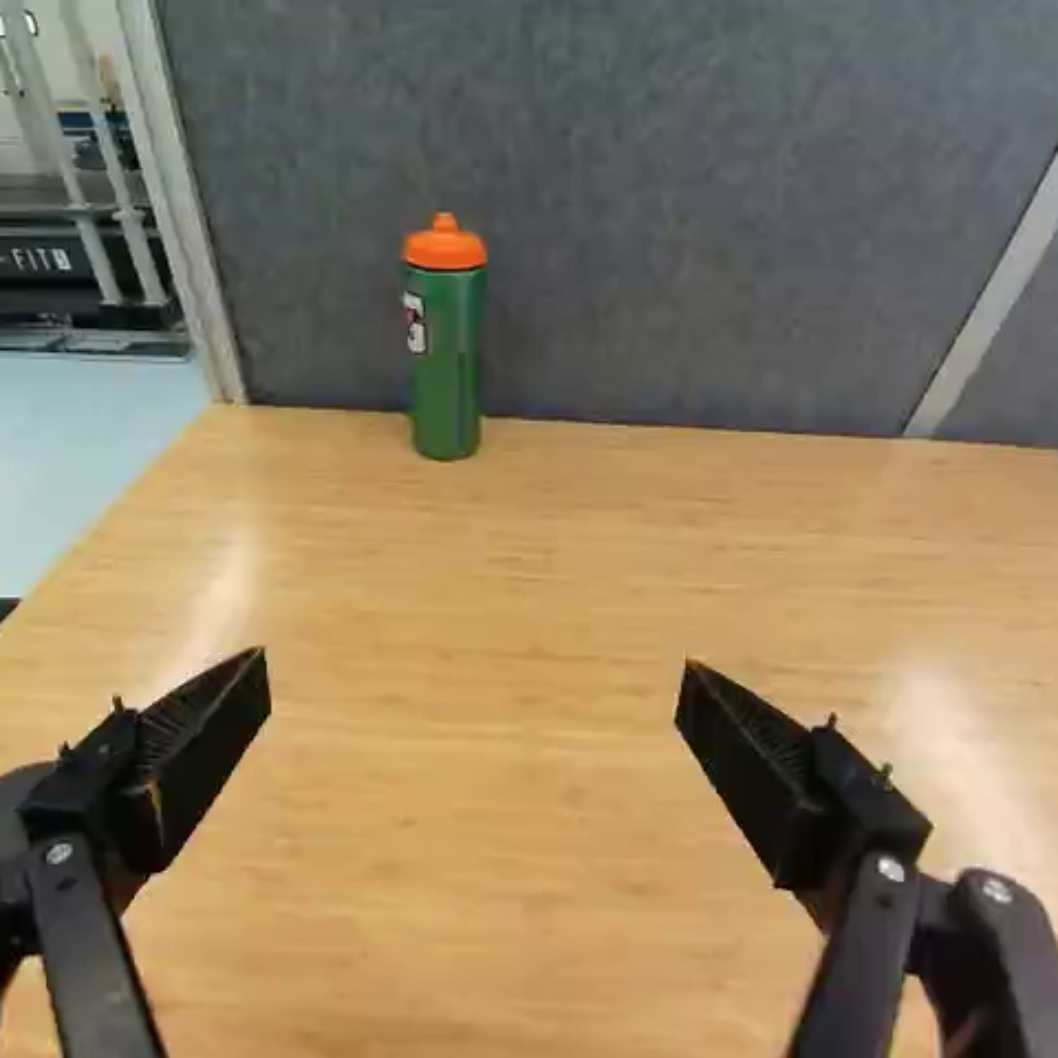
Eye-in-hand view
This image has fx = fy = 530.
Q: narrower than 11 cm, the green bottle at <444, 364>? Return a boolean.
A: True
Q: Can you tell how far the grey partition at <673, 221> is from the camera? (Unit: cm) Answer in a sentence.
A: The z-distance from the camera to the grey partition at <673, 221> is 52.3 cm.
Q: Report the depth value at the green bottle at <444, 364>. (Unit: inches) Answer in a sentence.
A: The z-distance from the camera to the green bottle at <444, 364> is 19.4 in.
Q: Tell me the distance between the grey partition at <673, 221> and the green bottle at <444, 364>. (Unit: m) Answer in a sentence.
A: The straight-line distance between the grey partition at <673, 221> and the green bottle at <444, 364> is 0.277 m.
